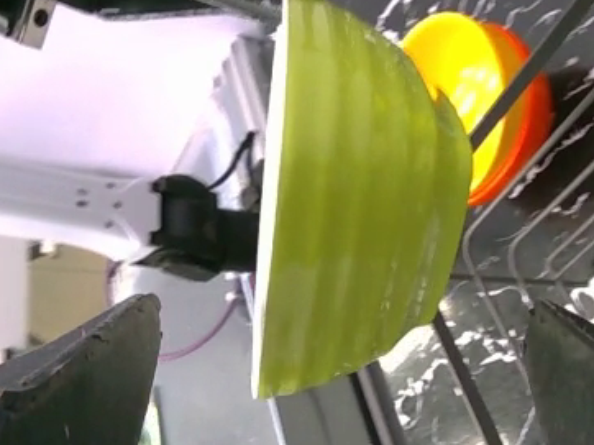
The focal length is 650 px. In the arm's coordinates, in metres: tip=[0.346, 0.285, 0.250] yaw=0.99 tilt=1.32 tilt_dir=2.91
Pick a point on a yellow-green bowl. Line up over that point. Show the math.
Yellow-green bowl: at (368, 156)
Where the gripper would land: (336, 309)
Gap right in the image ≈ 0.025 m
Gap up in the image ≈ 0.027 m
Image right, in the arm's axes = (cos(yaw), sin(yaw)) = (cos(0.99), sin(0.99)) = (0.549, 0.836)
Image up, in the arm's axes = (-sin(yaw), cos(yaw)) = (-0.836, 0.549)
Move = gap right × image right + gap up × image up = 0.025 × (0.549, 0.836) + 0.027 × (-0.836, 0.549) = (-0.009, 0.036) m
Target = tip + move = (0.346, 0.285) + (-0.009, 0.036) = (0.337, 0.321) m
Length of the move = √((-0.009)² + 0.036²) = 0.037 m
Lined up already (within 0.02 m)? 0.037 ≥ 0.02, so no
